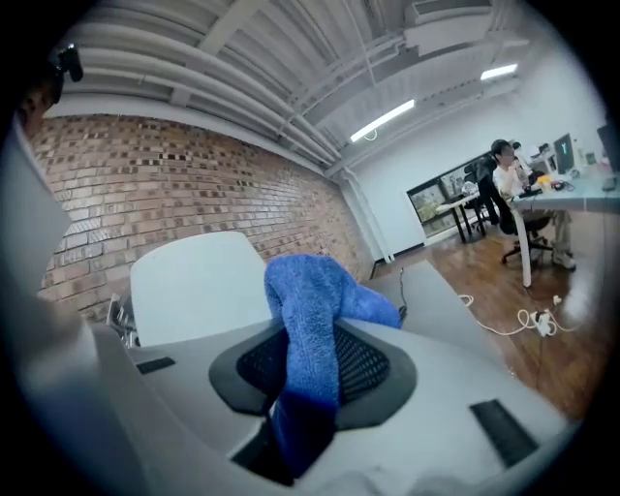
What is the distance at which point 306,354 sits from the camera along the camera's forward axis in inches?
3.00

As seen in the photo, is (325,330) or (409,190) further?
(409,190)

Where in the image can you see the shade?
(199, 287)

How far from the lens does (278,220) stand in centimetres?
127.8

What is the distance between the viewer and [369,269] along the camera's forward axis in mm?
2967

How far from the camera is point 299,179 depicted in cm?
197.4

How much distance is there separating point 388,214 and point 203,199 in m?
3.555

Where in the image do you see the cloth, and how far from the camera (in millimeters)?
[315,319], 85 millimeters

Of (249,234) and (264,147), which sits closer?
(249,234)

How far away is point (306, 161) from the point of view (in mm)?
2511

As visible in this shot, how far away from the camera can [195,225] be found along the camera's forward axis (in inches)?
26.80

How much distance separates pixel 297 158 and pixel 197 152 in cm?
177.3

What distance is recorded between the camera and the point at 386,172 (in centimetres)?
302.7

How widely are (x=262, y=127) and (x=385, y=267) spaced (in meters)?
3.516

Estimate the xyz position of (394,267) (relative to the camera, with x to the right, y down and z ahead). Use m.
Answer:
(1.743, 0.442, 2.761)

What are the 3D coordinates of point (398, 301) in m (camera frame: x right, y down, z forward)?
(0.331, 0.208, 0.481)

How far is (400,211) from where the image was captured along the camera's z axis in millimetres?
3079

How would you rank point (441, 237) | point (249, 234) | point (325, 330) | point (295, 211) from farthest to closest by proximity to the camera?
point (441, 237) > point (295, 211) > point (249, 234) > point (325, 330)

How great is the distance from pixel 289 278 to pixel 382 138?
3.479 m
